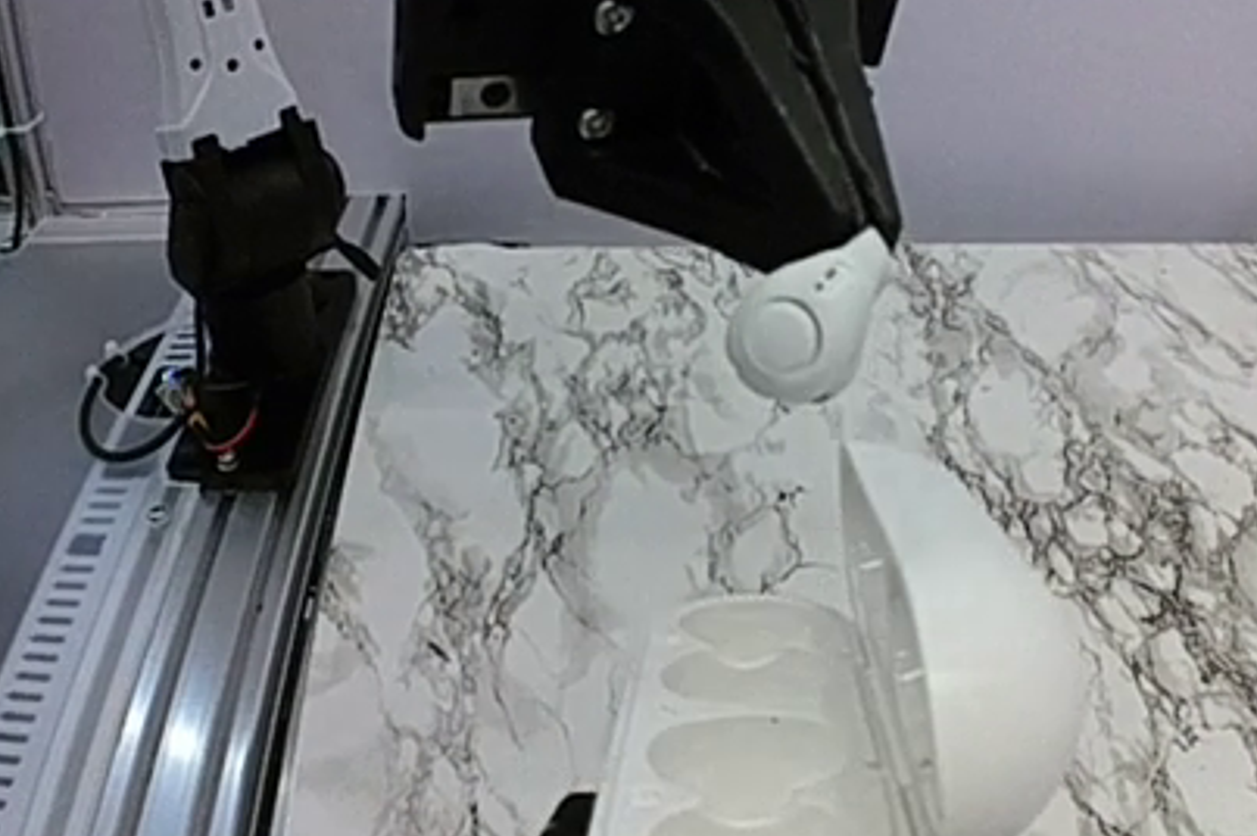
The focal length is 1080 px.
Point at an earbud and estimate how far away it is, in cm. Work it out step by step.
Location: (800, 332)
Endpoints: (777, 401), (824, 253)
Size in the image = √((824 − 777)² + (401 − 253)²) = 155 px
Real size ≈ 2.0 cm
Depth = focal length × real size / size in the image = 1080 × 2.0 / 155 = 13.9 cm
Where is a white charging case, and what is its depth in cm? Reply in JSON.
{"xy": [806, 756], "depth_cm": 8.0}
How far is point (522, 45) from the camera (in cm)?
19.1
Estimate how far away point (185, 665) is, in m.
0.392
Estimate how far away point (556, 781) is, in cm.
37.0
